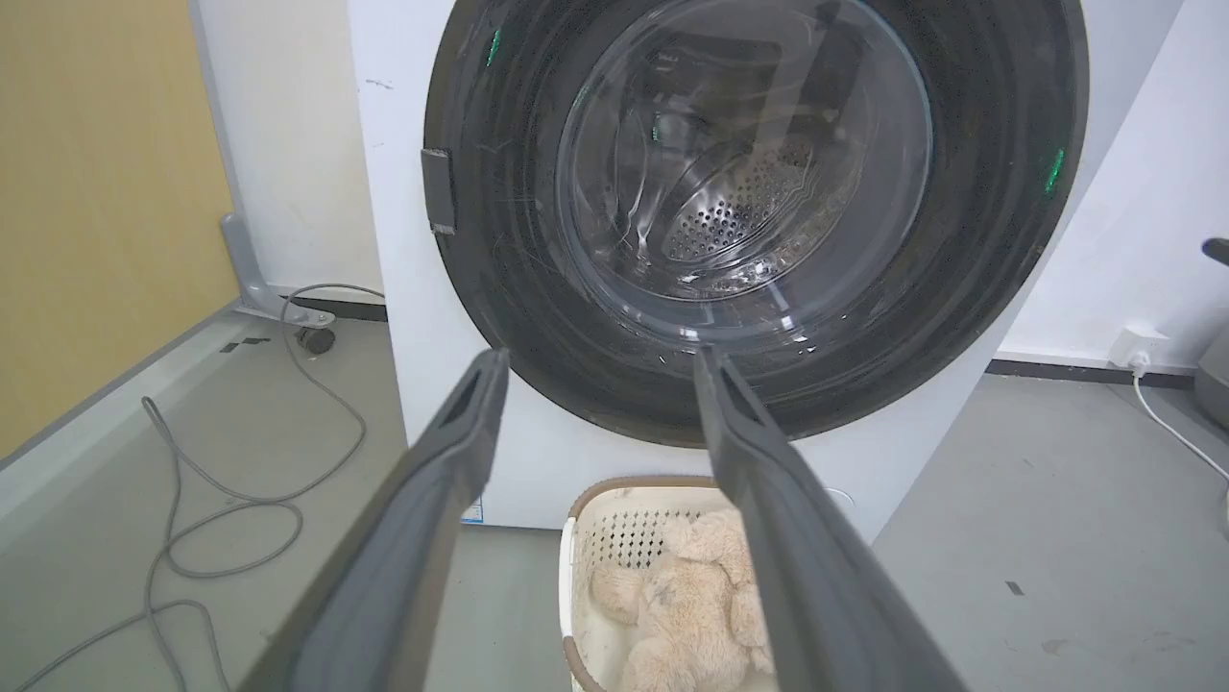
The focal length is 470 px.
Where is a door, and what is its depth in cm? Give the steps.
Pixel: (498, 210)
Edges: (431, 224), (1055, 224)
Apparent size = 1055 - 431 = 624 px
Physical size ≈ 48.7 cm
Distance = focal length · physical size / apparent size = 470 · 48.7 / 624 = 36.7 cm
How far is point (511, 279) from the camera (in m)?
0.402
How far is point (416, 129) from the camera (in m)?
0.359
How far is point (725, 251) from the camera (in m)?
0.469
